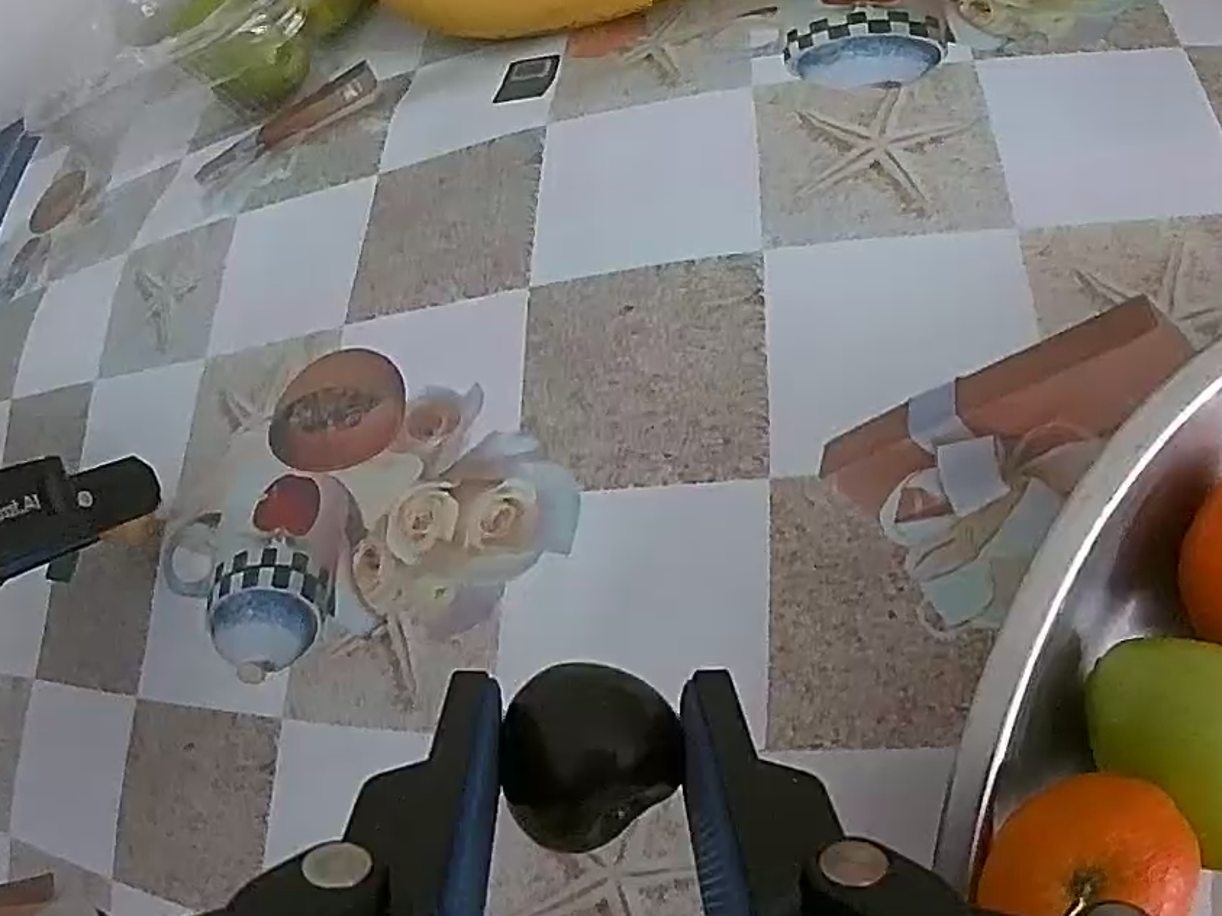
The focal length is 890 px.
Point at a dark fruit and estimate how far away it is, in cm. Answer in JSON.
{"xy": [587, 752], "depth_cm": 11.5}
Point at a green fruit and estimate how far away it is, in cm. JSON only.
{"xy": [1200, 719], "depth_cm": 12.0}
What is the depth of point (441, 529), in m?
0.235
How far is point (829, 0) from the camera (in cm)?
25.1
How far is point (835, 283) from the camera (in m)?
0.213
